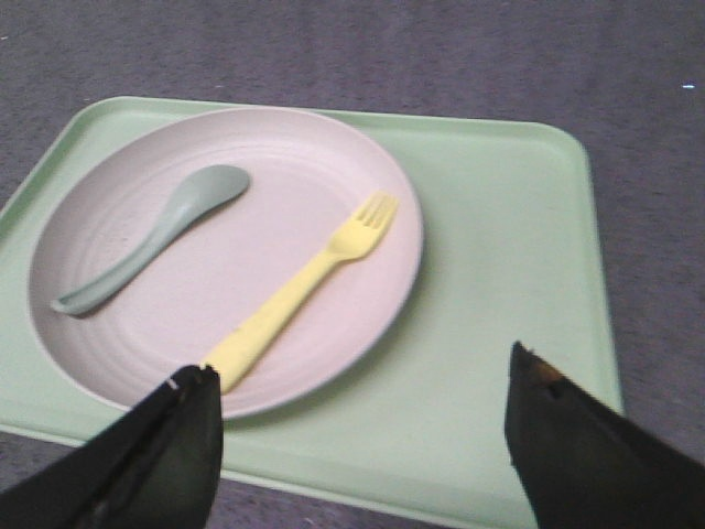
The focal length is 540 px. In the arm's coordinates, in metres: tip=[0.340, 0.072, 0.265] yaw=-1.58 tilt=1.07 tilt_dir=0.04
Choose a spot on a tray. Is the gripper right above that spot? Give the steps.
Tray: at (400, 438)
Going straight down, the gripper lands: below the picture
Offset right in the picture: about 0.005 m
Offset up in the picture: about 0.051 m
Picture right, in the arm's axes = (cos(yaw), sin(yaw)) = (cos(-1.58), sin(-1.58)) = (-0.009, -1.000)
Picture up, in the arm's axes = (-sin(yaw), cos(yaw)) = (1.000, -0.009)
Move = offset right * picture right + offset up * picture up = 0.005 * (-0.009, -1.000) + 0.051 * (1.000, -0.009) = (0.051, -0.005) m
Goal = tip + move = (0.340, 0.072) + (0.051, -0.005) = (0.391, 0.067) m
Length of the move = sqrt(0.051^2 + (-0.005)^2) = 0.051 m
Lined up (within 0.02 m)? 0.051 >= 0.02, so no
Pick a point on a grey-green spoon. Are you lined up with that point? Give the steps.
Grey-green spoon: at (212, 186)
Going straight down, the gripper lands: below the picture
Offset right in the picture: about -0.107 m
Offset up in the picture: about 0.216 m
Picture right, in the arm's axes = (cos(yaw), sin(yaw)) = (cos(-1.58), sin(-1.58)) = (-0.009, -1.000)
Picture up, in the arm's axes = (-sin(yaw), cos(yaw)) = (1.000, -0.009)
Move = offset right * picture right + offset up * picture up = -0.107 * (-0.009, -1.000) + 0.216 * (1.000, -0.009) = (0.217, 0.105) m
Goal = tip + move = (0.340, 0.072) + (0.217, 0.105) = (0.557, 0.177) m
Length of the move = sqrt(0.217^2 + 0.105^2) = 0.241 m
Lined up (within 0.02 m)? 0.241 >= 0.02, so no
